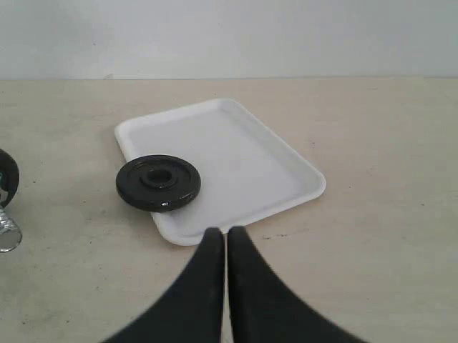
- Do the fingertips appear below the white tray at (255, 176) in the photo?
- Yes.
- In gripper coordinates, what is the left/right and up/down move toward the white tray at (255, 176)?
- Right 3.7cm and down 10.3cm.
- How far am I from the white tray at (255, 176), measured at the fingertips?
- 31.4cm.
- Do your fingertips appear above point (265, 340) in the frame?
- Yes.
